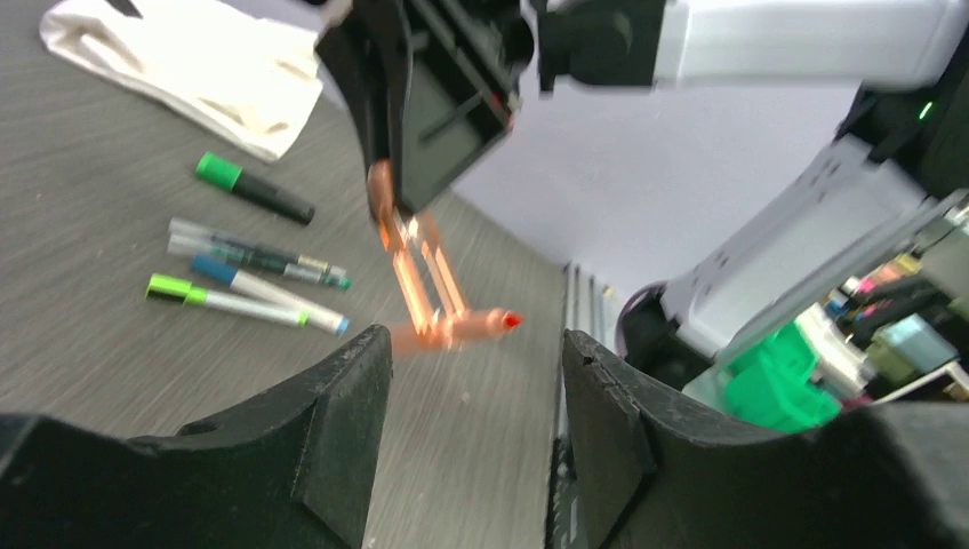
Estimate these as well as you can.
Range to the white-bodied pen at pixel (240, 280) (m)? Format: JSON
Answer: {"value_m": 0.370}
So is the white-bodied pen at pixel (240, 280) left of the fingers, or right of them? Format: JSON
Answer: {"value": "left"}
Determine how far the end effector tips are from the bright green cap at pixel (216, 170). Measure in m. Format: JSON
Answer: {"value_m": 0.381}
